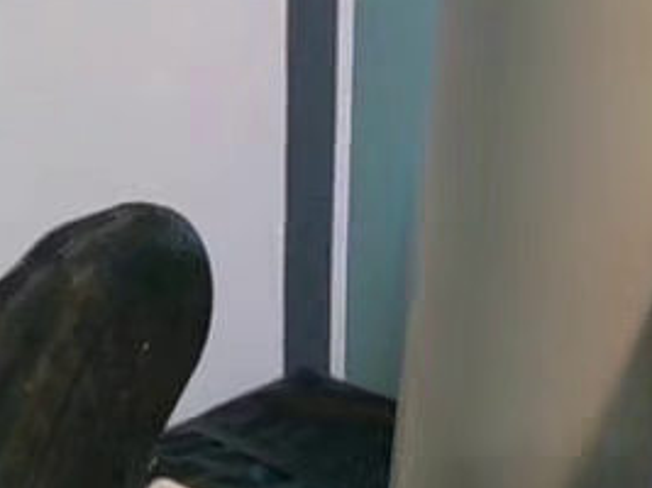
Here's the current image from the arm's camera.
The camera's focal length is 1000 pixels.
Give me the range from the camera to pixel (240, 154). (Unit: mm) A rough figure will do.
924
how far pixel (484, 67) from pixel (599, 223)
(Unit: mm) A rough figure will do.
19
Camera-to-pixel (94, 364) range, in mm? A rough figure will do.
73
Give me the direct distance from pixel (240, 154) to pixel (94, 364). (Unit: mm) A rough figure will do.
858
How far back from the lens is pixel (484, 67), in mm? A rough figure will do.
97
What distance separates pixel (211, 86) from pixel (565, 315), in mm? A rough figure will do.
813
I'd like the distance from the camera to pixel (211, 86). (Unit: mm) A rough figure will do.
884
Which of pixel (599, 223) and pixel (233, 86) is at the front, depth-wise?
pixel (599, 223)
